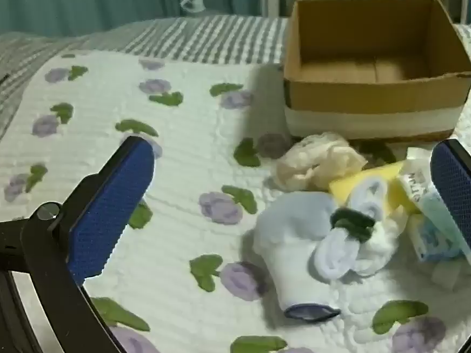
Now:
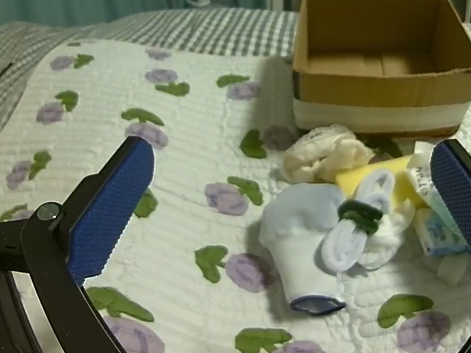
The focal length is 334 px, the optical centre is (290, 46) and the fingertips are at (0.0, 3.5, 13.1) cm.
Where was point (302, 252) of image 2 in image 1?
[295, 260]
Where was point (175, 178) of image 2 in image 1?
[169, 187]
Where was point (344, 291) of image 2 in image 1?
[338, 298]
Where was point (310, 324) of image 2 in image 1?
[305, 331]
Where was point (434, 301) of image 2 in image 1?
[429, 307]
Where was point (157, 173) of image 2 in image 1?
[154, 177]
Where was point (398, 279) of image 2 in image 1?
[392, 285]
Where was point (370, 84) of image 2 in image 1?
[361, 91]
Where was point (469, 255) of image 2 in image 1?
[463, 260]
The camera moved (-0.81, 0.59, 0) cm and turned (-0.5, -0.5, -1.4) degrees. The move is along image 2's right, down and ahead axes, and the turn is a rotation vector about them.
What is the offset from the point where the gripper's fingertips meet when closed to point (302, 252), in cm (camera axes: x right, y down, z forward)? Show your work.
Same point in image 1: (295, 260)
Lens distortion: too large to triangulate
Depth ≈ 23.2 cm
Right of the camera ≈ 1.0 cm
Down from the camera ≈ 16.6 cm
Offset = (right, down, depth) - fingertips = (1.0, 16.6, 23.2) - (0.0, 3.5, 13.1) = (1.0, 13.1, 10.1) cm
Would closing now pinch that exact spot? no
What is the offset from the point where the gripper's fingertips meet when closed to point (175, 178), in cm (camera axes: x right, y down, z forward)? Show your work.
Same point in image 1: (169, 187)
Lens distortion: too large to triangulate
Depth ≈ 31.2 cm
Right of the camera ≈ -11.9 cm
Down from the camera ≈ 13.6 cm
Offset = (right, down, depth) - fingertips = (-11.9, 13.6, 31.2) - (0.0, 3.5, 13.1) = (-11.9, 10.1, 18.1) cm
Would closing now pinch that exact spot? no
